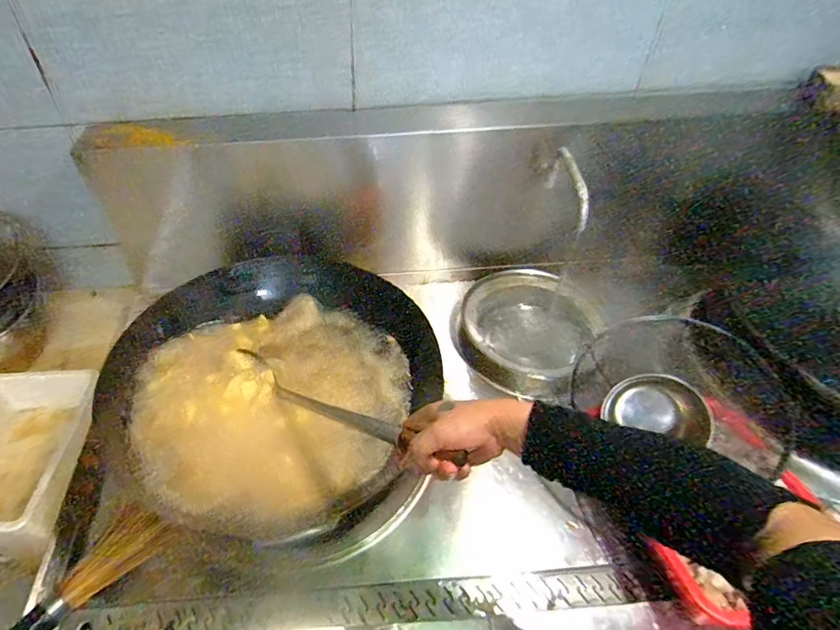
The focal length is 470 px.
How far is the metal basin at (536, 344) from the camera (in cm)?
102.8
